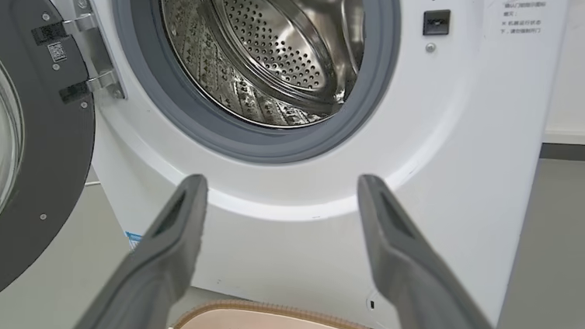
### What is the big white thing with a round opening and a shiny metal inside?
A front-loading washing machine

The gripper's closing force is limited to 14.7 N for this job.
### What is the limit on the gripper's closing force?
14.7 N

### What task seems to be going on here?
Loading or unloading laundry

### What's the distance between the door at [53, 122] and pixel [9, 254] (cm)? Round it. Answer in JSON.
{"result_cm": 18}

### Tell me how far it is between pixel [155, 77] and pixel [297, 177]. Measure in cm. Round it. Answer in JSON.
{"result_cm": 23}

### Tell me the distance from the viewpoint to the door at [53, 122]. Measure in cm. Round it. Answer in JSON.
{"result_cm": 46}

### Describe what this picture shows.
Two gripper fingers point toward an open white appliance with an empty metal drum, with the rim of a pale pinkish container at the bottom.

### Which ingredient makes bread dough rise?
Yeast

